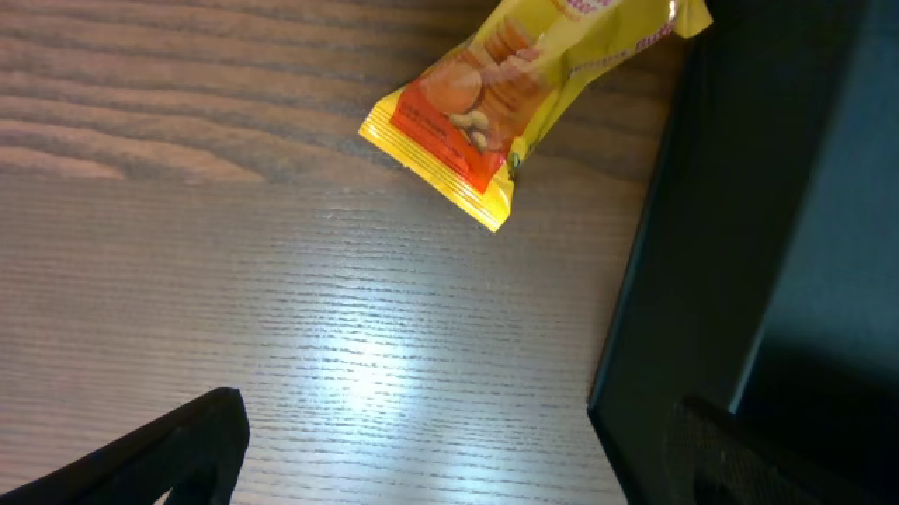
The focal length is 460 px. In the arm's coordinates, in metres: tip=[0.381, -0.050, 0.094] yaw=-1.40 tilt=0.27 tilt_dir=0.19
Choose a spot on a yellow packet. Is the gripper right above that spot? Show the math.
Yellow packet: at (460, 125)
Where the gripper would land: (452, 287)
Error right in the picture ≈ 0.002 m
Error up in the picture ≈ 0.065 m
Picture right, in the arm's axes = (cos(yaw), sin(yaw)) = (cos(-1.40), sin(-1.40)) = (0.170, -0.985)
Picture up, in the arm's axes = (-sin(yaw), cos(yaw)) = (0.985, 0.170)
Move = error right × picture right + error up × picture up = 0.002 × (0.170, -0.985) + 0.065 × (0.985, 0.170) = (0.064, 0.009) m
Goal = tip + move = (0.381, -0.050) + (0.064, 0.009) = (0.445, -0.041) m
Length of the move = √(0.064² + 0.009²) = 0.065 m
Lined up (within 0.02 m)? 0.065 ≥ 0.02, so no
